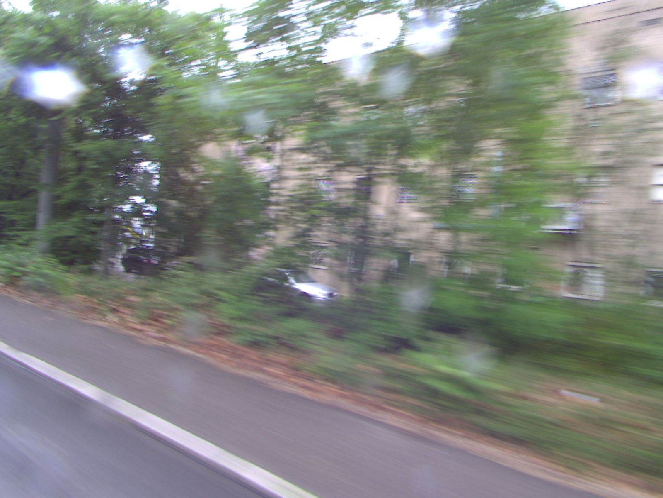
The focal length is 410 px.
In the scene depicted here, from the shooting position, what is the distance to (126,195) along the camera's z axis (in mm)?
8270

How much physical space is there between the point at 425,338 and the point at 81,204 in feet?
28.7

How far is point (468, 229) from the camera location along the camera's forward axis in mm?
5149

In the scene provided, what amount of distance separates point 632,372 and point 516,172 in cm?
253

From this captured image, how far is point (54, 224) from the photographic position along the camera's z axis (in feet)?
35.8

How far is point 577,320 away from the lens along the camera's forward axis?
5.12 metres

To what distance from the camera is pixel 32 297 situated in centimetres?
766

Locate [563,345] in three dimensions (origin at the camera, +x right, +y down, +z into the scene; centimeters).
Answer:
(278, 112, 484)

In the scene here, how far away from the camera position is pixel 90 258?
11.1 meters

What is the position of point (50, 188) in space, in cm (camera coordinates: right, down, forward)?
(-733, -152, 1083)

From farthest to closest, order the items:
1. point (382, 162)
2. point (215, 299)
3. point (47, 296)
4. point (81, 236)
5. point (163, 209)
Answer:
point (163, 209) → point (81, 236) → point (47, 296) → point (215, 299) → point (382, 162)

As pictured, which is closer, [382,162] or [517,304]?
[517,304]

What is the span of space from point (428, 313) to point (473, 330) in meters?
0.59

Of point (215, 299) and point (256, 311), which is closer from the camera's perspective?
point (256, 311)

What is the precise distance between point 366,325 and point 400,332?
53 centimetres

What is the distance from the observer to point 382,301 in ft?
17.0

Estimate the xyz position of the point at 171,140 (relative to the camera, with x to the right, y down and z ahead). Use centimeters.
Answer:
(-311, -202, 806)

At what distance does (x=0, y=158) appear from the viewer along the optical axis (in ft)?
34.2

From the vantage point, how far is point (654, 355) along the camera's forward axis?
392cm

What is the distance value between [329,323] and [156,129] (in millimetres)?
5571

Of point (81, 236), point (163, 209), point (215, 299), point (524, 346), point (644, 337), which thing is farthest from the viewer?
point (163, 209)

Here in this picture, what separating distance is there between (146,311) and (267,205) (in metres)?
2.62
